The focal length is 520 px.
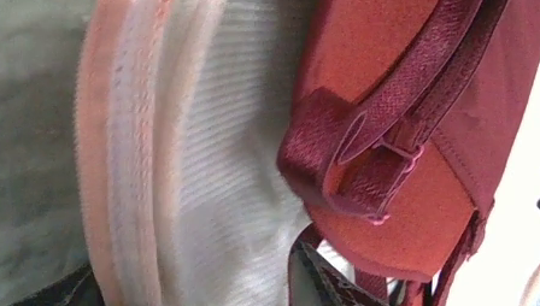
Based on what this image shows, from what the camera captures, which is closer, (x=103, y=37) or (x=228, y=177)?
(x=103, y=37)

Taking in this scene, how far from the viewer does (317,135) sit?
0.12 metres

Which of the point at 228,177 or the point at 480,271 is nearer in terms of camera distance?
the point at 228,177

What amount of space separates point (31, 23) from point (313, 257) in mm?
83

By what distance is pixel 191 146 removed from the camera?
120 mm

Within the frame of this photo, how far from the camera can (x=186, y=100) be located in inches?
4.51

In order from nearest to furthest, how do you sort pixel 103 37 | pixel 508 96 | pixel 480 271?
pixel 103 37
pixel 508 96
pixel 480 271

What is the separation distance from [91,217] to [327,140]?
0.183 feet

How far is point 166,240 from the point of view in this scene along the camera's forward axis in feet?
0.40

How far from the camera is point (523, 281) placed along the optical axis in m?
0.38

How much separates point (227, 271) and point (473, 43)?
0.09 metres

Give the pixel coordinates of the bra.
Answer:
(399,77)

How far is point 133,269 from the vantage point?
0.362 ft

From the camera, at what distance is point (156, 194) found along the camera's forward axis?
11.7cm

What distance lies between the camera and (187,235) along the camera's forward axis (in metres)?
0.13

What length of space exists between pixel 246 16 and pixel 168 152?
0.04 metres

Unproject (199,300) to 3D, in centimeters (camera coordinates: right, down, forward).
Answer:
(-2.0, 4.1, 14.1)

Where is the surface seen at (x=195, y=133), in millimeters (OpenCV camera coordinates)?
(-17, -4, 120)
